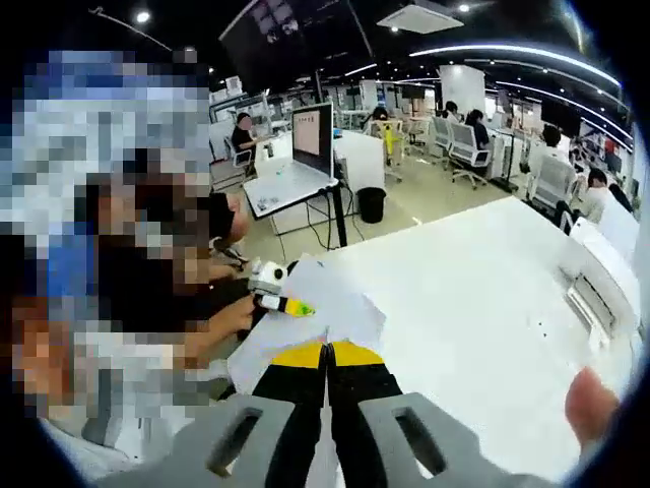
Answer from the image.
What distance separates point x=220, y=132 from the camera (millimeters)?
3375 mm
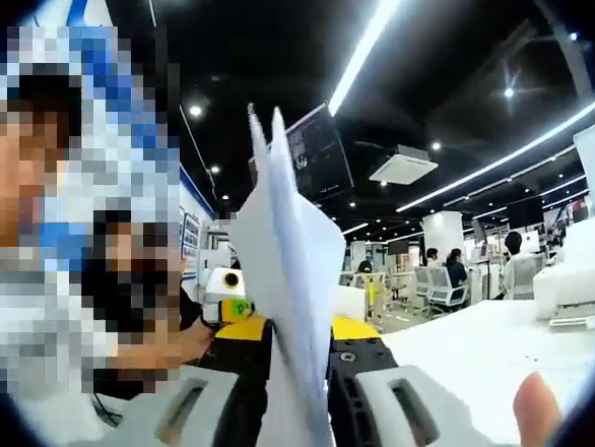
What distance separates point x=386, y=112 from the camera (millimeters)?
2037 mm
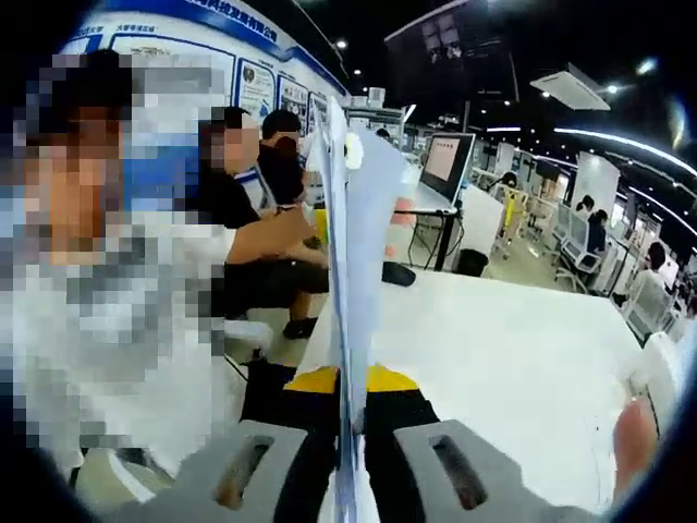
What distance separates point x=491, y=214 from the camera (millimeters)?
1716 mm
